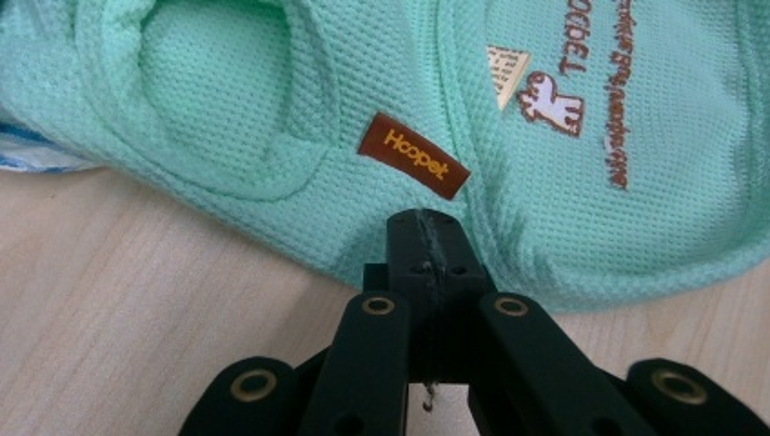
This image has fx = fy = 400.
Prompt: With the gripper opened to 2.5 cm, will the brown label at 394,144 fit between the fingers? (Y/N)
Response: Y.

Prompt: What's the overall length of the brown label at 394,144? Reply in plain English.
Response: Roughly 3 cm.

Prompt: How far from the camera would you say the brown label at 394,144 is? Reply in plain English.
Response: Around 12 cm.

